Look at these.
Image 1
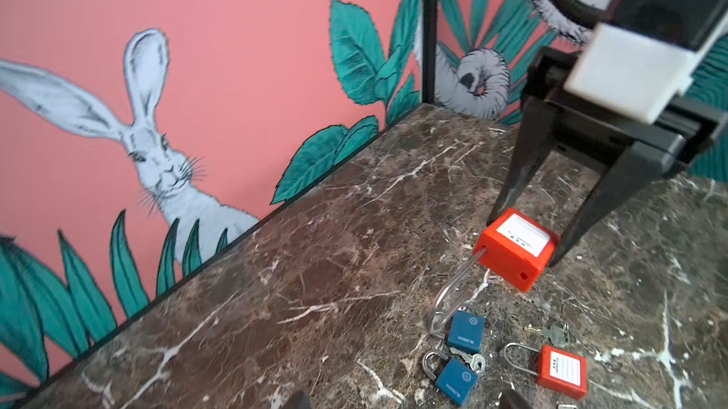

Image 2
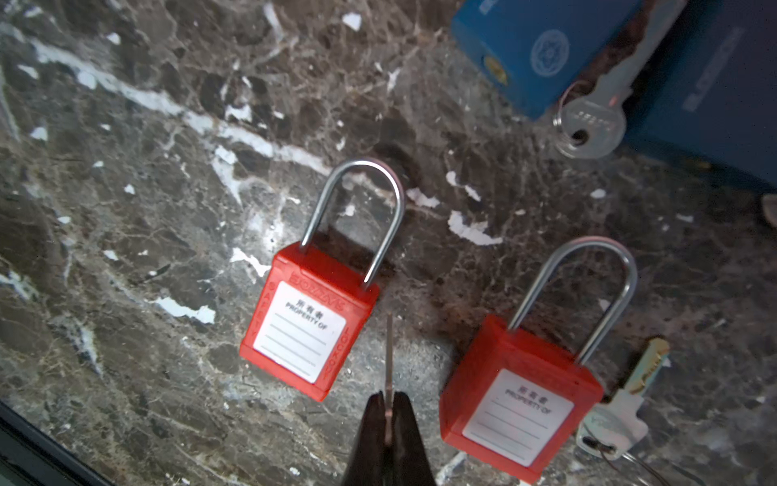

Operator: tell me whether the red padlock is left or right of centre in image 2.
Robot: Right.
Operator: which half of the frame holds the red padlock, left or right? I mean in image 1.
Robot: Right.
